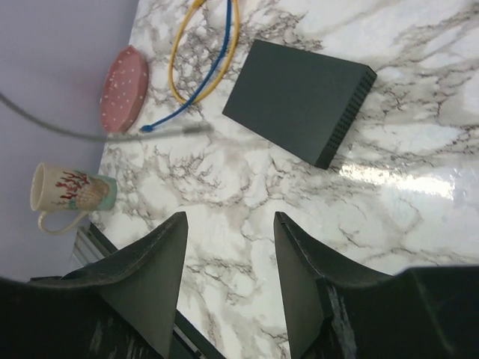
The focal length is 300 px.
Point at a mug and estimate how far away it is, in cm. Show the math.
Location: (71, 191)
Edge pixels: (30, 195), (102, 210)
Span in pixels = sqrt((102 - 30)^2 + (210 - 195)^2) = 74 px
True span: about 14.1 cm
Depth = focal length * true span / span in pixels = 300 * 14.1 / 74 = 57.2 cm
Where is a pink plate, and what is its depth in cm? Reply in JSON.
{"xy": [124, 86], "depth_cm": 64.2}
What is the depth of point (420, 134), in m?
0.238
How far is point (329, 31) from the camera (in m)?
0.313
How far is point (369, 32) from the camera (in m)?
0.281
